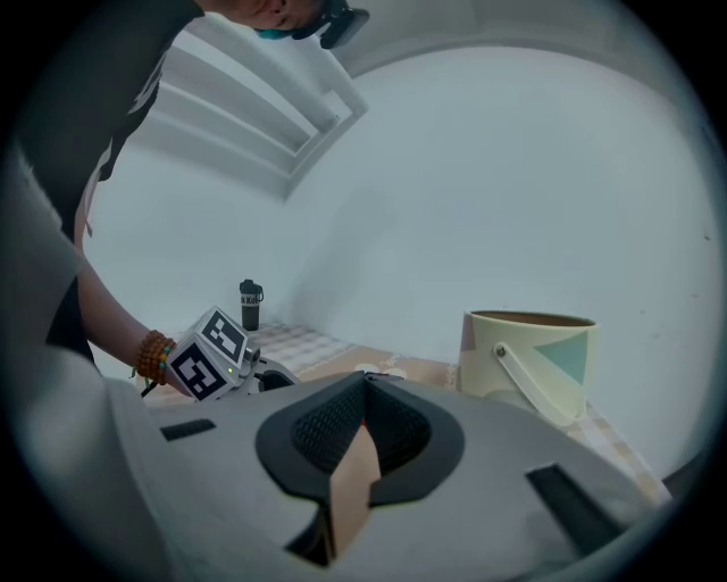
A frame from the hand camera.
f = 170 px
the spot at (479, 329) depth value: 16.0 centimetres.
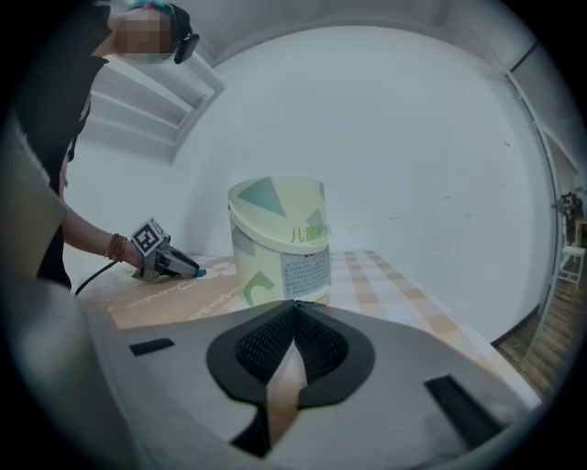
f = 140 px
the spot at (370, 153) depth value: 45.7 centimetres.
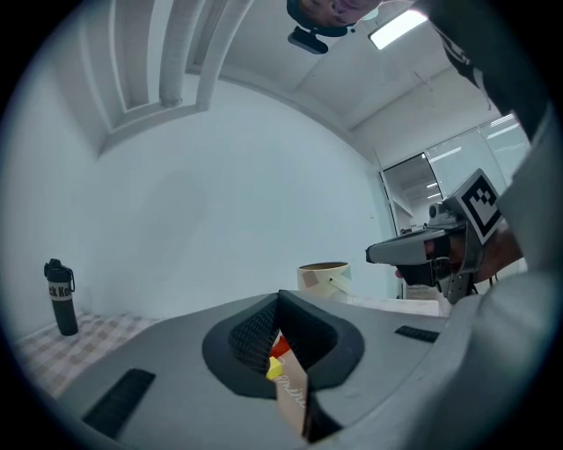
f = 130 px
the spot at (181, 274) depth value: 42.2 centimetres.
